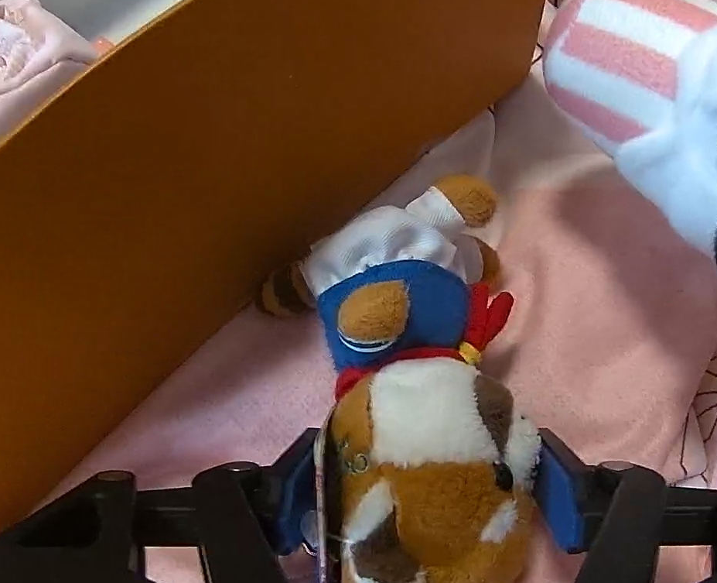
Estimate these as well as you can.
The direct distance between the surface at column 216, row 428 and the surface at column 411, row 454 works out to 94 millimeters.
Of the surface at column 216, row 428 and the surface at column 59, row 94, nearest the camera position is the surface at column 59, row 94.
The camera sees the surface at column 186, row 564 at a depth of 159 millimeters.
